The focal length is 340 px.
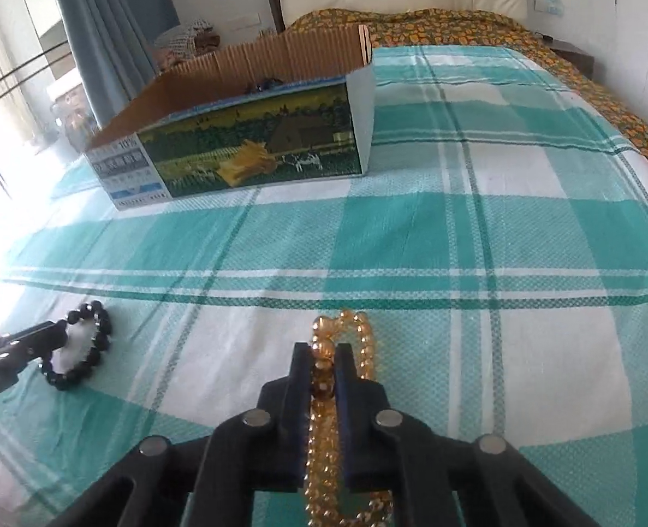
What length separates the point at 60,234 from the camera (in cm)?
32.5

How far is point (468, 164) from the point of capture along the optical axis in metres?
0.252

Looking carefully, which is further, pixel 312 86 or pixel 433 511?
pixel 312 86

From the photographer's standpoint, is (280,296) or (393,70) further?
(393,70)

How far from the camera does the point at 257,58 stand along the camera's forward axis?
0.364 metres

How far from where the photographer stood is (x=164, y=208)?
29.8cm

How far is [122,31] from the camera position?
1.275 meters

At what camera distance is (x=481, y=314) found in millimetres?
164

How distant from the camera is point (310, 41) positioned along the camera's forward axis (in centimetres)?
34.4

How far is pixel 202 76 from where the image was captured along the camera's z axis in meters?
0.383

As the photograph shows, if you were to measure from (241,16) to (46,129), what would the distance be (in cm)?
190.1

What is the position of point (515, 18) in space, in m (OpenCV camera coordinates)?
(1.276, -1.621, 1.500)

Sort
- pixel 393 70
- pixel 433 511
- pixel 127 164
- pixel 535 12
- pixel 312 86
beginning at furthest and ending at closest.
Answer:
pixel 535 12, pixel 393 70, pixel 127 164, pixel 312 86, pixel 433 511

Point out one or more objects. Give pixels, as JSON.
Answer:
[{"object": "gold bead bracelet", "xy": [323, 451]}]

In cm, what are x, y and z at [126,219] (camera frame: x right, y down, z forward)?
(-20.5, -4.5, 30.3)

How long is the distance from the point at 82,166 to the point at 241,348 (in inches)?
21.20

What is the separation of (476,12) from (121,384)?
7.780 ft

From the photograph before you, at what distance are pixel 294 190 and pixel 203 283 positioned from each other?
107 millimetres
